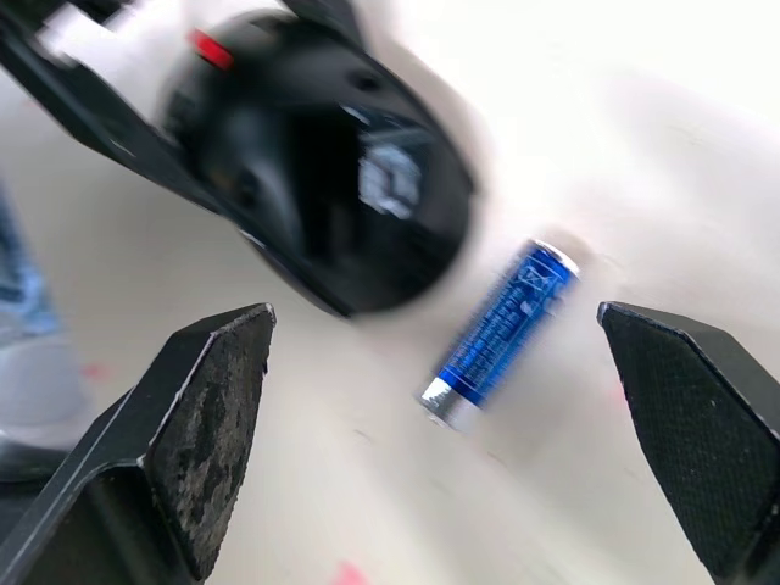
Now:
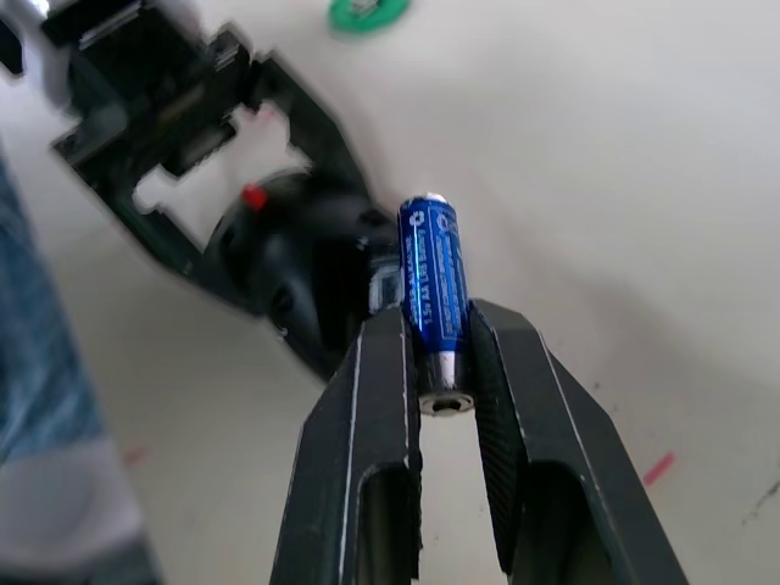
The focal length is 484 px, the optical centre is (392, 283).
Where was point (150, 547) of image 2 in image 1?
hidden
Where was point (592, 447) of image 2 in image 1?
on the gripper
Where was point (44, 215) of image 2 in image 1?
out of view
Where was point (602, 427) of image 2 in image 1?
on the gripper
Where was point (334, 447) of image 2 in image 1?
on the gripper
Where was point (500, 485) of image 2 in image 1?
on the gripper
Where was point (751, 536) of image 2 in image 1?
out of view
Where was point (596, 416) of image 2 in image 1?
on the gripper
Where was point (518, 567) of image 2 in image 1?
on the gripper
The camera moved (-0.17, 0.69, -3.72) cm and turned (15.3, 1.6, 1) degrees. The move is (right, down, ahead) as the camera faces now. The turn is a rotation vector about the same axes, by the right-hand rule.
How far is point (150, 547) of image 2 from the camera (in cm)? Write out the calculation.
Same point in image 1: hidden, so can't triangulate
Estimated depth ≈ 15.5 cm
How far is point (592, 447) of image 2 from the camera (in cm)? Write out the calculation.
Same point in image 1: it moves with the camera, so can't triangulate
Estimated depth ≈ 6.0 cm
